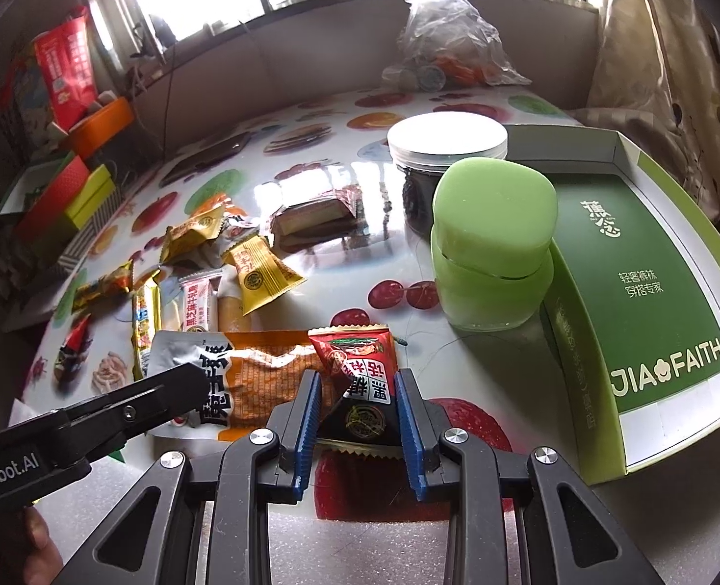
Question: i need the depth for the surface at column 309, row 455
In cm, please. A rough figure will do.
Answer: About 8 centimetres from the camera.

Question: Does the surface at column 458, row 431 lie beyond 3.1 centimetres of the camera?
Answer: yes

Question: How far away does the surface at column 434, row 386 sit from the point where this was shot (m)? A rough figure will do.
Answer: 0.13 metres.

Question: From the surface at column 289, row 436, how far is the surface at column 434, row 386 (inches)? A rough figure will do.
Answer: Around 3 inches, point to point.

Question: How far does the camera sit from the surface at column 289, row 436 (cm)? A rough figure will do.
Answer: The depth is 8 centimetres.

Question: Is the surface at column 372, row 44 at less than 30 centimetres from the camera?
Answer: no

